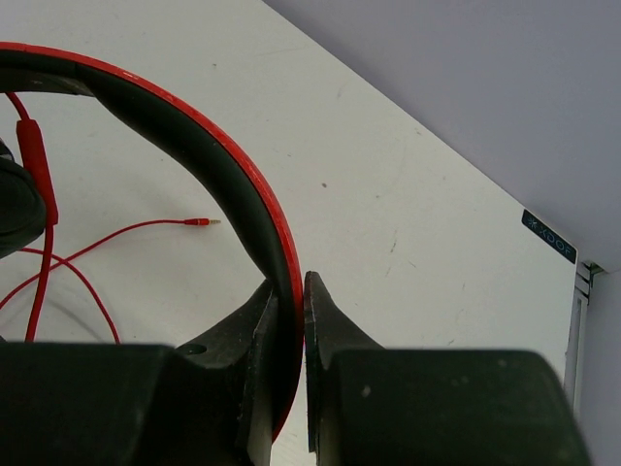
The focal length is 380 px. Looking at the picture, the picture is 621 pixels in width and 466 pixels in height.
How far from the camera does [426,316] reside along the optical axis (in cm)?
43.6

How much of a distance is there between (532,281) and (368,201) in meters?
0.267

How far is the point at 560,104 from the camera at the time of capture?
480 mm

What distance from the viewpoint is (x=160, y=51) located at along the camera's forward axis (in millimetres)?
454

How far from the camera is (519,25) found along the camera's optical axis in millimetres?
446

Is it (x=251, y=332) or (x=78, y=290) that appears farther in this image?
(x=78, y=290)

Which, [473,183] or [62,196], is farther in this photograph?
[473,183]

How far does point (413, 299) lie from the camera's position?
0.439 m

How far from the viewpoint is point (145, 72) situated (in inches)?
17.06

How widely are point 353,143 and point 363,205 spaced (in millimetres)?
97

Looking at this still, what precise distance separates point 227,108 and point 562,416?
0.474 m

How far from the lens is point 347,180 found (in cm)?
47.9

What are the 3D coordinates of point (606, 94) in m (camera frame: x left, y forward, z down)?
(-0.355, 0.451, -0.173)

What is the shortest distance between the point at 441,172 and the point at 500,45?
0.174 metres

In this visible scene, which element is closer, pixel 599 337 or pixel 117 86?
pixel 117 86

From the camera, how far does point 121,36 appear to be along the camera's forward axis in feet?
1.453

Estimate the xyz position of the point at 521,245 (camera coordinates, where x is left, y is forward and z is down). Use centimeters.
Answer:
(-31.0, 55.4, 0.9)

